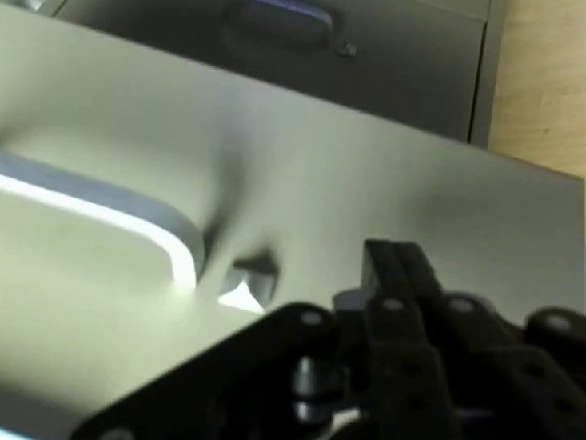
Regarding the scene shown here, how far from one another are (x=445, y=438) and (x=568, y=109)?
75.7cm

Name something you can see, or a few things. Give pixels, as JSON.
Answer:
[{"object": "small lock button", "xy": [249, 285]}, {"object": "metal bar handle", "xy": [79, 195]}]

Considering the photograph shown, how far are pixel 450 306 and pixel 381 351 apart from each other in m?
0.031

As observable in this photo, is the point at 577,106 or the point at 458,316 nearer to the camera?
the point at 458,316

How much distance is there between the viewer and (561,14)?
648mm

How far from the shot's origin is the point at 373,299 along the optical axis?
0.130m

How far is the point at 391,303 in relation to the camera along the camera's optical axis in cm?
12.7

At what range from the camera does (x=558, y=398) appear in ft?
0.300

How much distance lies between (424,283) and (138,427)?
7.7 cm

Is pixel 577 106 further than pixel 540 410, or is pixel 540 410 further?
pixel 577 106

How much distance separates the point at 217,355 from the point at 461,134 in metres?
0.423

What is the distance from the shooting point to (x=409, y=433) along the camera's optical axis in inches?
3.18

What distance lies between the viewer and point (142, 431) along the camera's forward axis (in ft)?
0.286

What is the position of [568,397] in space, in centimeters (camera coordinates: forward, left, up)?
(9.1, -4.2, -2.7)

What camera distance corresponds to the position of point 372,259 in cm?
15.5

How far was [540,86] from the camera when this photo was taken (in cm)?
72.7

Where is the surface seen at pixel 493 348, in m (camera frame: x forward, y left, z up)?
(0.106, -0.036, -0.023)

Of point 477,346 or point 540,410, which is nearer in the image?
point 540,410
